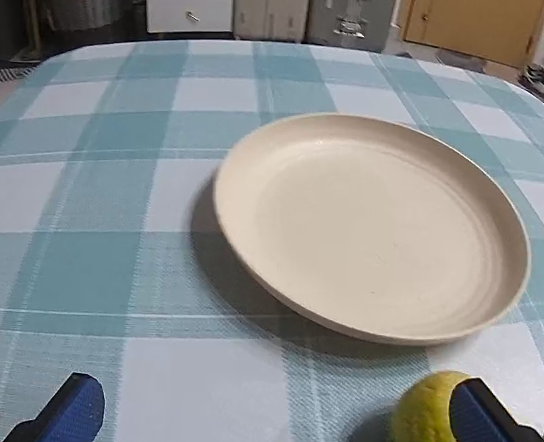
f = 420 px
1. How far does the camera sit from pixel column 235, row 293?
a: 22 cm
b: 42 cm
a
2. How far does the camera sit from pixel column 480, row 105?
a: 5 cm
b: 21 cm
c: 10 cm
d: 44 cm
d
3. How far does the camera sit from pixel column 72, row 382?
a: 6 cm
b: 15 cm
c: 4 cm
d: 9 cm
d
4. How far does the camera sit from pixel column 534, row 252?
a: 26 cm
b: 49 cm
a
